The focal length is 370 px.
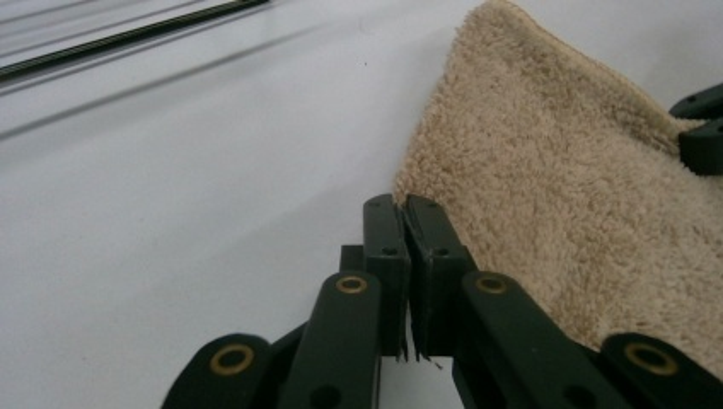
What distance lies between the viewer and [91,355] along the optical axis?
10.1 centimetres

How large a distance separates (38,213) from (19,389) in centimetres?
5.1

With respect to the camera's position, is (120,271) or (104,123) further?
(104,123)

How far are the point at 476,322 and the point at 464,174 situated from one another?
6.8cm

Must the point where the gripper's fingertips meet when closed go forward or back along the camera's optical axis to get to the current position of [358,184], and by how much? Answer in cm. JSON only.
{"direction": "forward", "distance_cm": 2.4}

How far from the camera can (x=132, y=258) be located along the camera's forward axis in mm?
114

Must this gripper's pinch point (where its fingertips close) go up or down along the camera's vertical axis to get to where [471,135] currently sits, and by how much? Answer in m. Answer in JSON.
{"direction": "up", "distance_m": 0.032}

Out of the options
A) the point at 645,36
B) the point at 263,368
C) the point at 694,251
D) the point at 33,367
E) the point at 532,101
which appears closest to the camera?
the point at 263,368

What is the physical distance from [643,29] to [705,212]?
0.133 m

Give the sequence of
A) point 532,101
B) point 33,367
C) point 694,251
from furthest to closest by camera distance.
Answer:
point 532,101, point 694,251, point 33,367

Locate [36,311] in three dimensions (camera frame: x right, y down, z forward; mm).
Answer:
(-92, 30, 104)

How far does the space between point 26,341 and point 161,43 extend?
119 mm

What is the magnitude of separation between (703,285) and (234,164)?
159 mm

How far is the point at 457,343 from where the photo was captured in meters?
0.075

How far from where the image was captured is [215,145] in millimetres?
136

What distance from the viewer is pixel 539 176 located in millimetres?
129

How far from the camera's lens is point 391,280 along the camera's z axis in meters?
0.077

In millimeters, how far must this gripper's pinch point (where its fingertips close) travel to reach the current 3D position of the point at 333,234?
24

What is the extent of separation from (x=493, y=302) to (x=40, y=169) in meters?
0.146

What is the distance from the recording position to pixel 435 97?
0.139m

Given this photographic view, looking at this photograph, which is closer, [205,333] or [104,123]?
[205,333]

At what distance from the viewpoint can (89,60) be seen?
0.145m

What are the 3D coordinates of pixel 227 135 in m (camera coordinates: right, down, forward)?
(-0.051, -0.026, 0.139)

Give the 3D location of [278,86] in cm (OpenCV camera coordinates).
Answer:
(-3.5, -4.9, 15.3)

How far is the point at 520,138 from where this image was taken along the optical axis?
13.7 centimetres

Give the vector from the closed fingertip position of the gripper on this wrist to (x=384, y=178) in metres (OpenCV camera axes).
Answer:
(-0.001, -0.018, 0.027)
